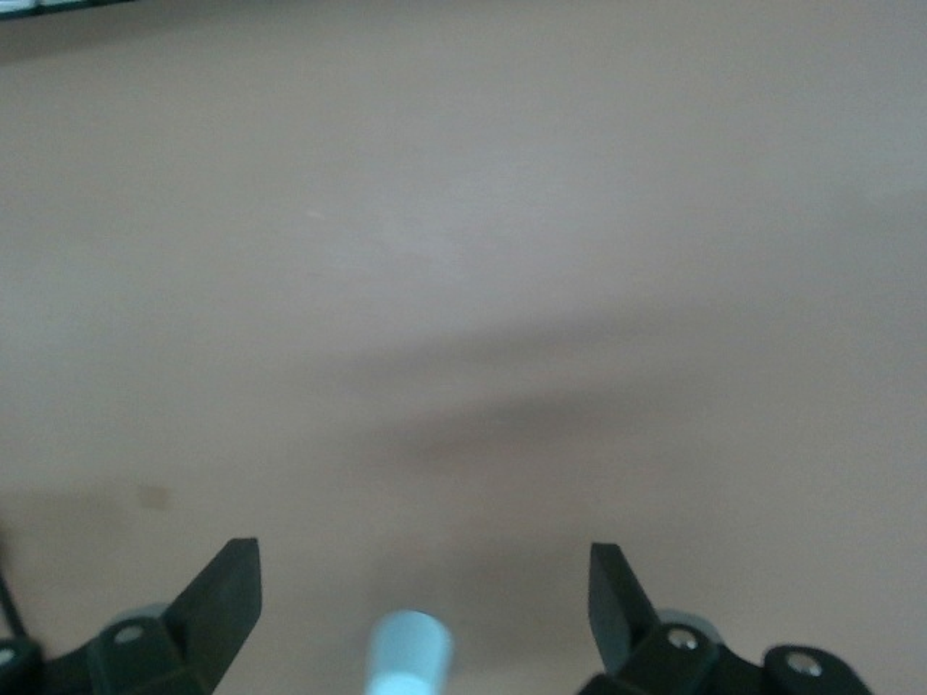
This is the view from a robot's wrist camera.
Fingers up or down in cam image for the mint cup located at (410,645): down
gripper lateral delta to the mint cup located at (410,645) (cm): left: 4.0
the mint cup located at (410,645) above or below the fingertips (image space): below
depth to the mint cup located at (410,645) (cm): 53.3
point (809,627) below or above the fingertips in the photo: below
